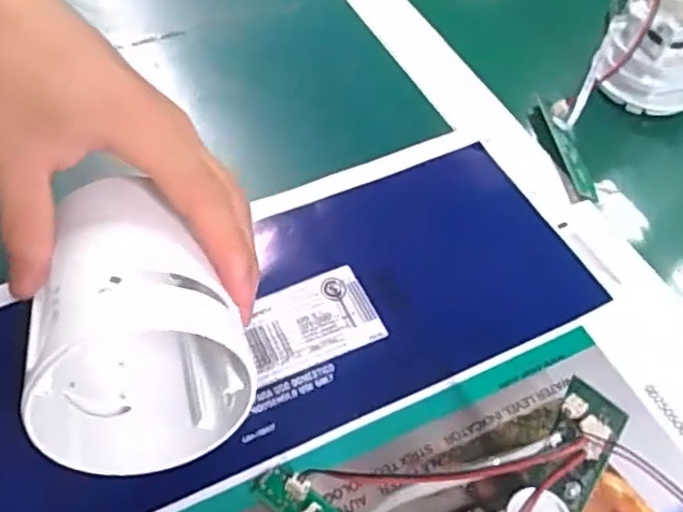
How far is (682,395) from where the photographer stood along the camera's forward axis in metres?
0.31

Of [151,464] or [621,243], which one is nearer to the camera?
[151,464]

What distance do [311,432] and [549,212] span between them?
0.17 meters

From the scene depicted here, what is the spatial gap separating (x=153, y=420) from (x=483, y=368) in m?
0.15

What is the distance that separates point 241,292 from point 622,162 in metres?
0.70

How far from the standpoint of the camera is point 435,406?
0.967ft

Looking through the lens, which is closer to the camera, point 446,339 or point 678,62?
point 446,339

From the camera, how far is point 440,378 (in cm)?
30.3

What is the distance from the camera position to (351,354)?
311 mm

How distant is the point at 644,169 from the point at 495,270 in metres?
0.57

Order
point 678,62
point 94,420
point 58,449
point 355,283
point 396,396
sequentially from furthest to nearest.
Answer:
point 678,62 → point 355,283 → point 396,396 → point 94,420 → point 58,449

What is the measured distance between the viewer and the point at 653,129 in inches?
30.47

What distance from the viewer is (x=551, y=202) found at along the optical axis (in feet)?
1.19

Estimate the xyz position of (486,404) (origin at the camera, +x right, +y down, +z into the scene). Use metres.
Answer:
(0.064, 0.065, 0.295)

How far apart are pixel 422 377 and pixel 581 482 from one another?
8.8cm

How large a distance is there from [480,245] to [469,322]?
1.80 inches

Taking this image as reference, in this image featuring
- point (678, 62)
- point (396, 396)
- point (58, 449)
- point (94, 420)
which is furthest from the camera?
point (678, 62)

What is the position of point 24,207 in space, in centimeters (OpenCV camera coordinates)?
(-11.8, -1.8, 24.7)

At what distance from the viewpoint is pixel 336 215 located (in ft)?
1.18

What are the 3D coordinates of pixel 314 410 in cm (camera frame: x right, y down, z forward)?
(-1.2, 6.8, 29.4)

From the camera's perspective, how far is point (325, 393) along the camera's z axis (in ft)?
0.98

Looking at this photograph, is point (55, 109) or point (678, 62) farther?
point (678, 62)

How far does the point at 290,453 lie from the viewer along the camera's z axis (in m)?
0.28
